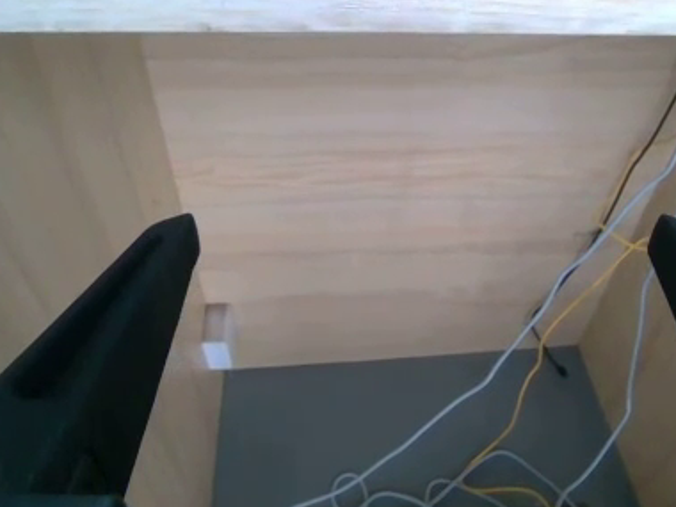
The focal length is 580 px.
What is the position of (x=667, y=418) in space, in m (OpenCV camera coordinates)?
(0.523, 0.264, 0.882)

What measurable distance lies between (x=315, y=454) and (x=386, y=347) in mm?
239

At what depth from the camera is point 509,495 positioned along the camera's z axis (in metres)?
0.986

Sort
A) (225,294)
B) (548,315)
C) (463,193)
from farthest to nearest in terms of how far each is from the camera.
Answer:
1. (548,315)
2. (225,294)
3. (463,193)

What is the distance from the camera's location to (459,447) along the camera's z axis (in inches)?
40.81

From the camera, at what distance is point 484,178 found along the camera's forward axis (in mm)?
838

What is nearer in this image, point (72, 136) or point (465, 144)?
point (72, 136)

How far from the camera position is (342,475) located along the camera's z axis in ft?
3.307

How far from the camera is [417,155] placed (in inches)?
31.48

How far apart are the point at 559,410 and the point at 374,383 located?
14.00 inches

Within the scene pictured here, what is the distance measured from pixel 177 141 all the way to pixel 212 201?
4.22 inches

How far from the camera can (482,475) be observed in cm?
100.6

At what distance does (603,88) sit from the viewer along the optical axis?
741 mm

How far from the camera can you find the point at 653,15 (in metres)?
0.190

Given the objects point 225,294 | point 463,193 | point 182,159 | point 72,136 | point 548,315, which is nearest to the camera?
point 72,136

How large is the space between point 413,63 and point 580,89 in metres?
0.230

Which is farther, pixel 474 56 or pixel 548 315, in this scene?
pixel 548 315

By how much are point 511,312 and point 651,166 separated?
0.378m

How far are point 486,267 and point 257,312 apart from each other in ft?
1.316

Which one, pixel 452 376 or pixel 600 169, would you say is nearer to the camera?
pixel 600 169

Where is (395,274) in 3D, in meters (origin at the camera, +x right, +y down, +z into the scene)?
(0.097, 0.039, 0.977)

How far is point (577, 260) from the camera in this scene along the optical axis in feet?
3.200

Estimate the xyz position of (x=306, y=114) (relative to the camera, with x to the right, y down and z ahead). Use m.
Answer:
(-0.039, -0.172, 0.738)
